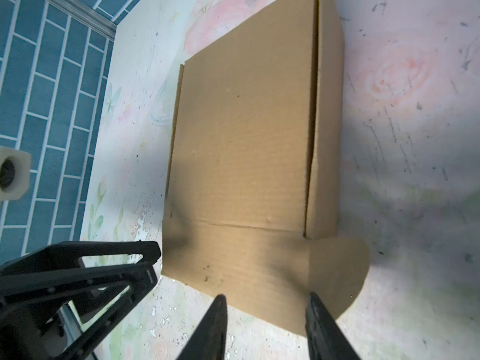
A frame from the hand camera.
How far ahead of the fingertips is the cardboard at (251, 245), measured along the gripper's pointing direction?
3.7 cm
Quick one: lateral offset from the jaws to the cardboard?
0.6 cm to the left
